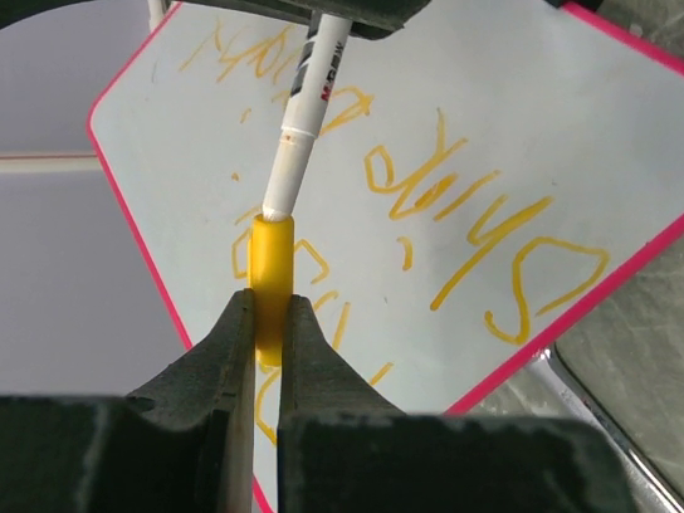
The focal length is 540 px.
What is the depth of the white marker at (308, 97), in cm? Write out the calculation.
Real size ≈ 5.3 cm
Endpoints: (273, 221), (332, 17)
Size in the image = √((332 − 273)² + (221 − 17)²) = 212 px
Distance = focal length × real size ÷ size in the image = 540 × 5.3 ÷ 212 = 13.5 cm
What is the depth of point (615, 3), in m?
0.287
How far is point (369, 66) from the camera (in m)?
0.343
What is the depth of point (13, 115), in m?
0.666
